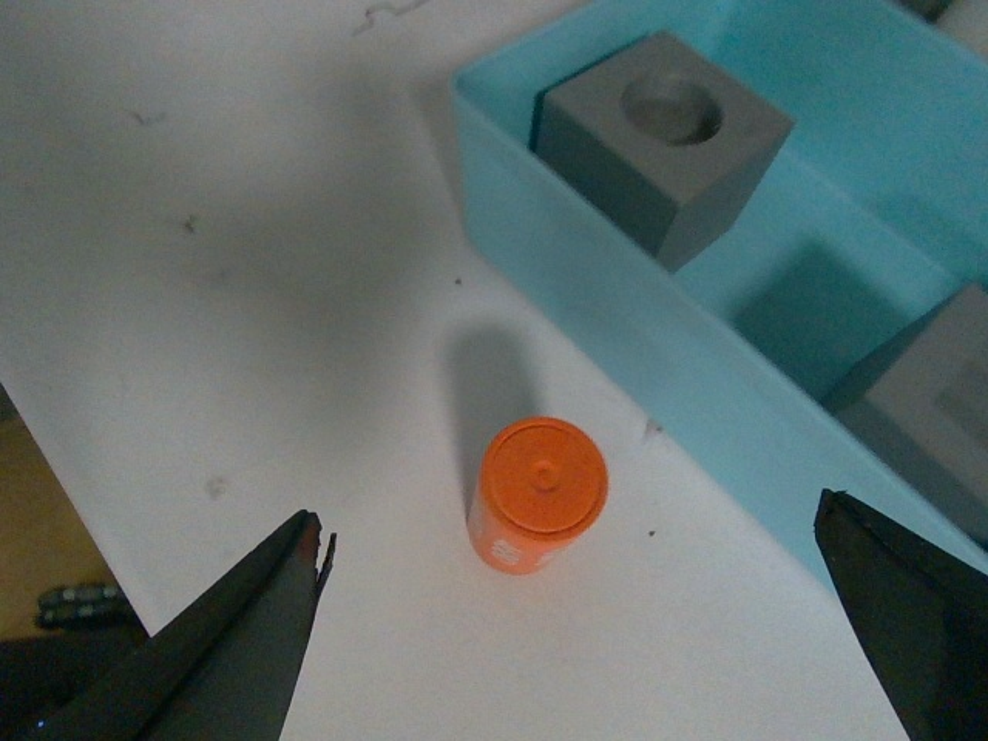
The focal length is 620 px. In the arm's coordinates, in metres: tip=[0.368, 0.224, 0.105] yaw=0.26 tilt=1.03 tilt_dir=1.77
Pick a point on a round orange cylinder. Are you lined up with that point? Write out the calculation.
Round orange cylinder: at (541, 494)
Going straight down, the gripper lands at: (462, 639)
Gap right in the picture: about 0.019 m
Gap up in the picture: about 0.037 m
Picture right, in the arm's axes = (cos(yaw), sin(yaw)) = (cos(0.26), sin(0.26)) = (0.966, 0.257)
Picture up, in the arm's axes = (-sin(yaw), cos(yaw)) = (-0.257, 0.966)
Move = gap right * picture right + gap up * picture up = 0.019 * (0.966, 0.257) + 0.037 * (-0.257, 0.966) = (0.009, 0.041) m
Goal = tip + move = (0.368, 0.224) + (0.009, 0.041) = (0.377, 0.265) m
Distance to move = sqrt(0.009^2 + 0.041^2) = 0.042 m
Lined up (within 0.02 m)? 0.042 >= 0.02, so no
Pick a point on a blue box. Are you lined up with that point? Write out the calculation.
Blue box: at (862, 227)
Going straight down, the gripper lands at: (462, 639)
Gap right in the picture: about 0.239 m
Gap up in the picture: about 0.241 m
Picture right, in the arm's axes = (cos(yaw), sin(yaw)) = (cos(0.26), sin(0.26)) = (0.966, 0.257)
Picture up, in the arm's axes = (-sin(yaw), cos(yaw)) = (-0.257, 0.966)
Move = gap right * picture right + gap up * picture up = 0.239 * (0.966, 0.257) + 0.241 * (-0.257, 0.966) = (0.169, 0.294) m
Goal = tip + move = (0.368, 0.224) + (0.169, 0.294) = (0.537, 0.518) m
Distance to move = sqrt(0.169^2 + 0.294^2) = 0.339 m
Lined up (within 0.02 m)? 0.339 >= 0.02, so no
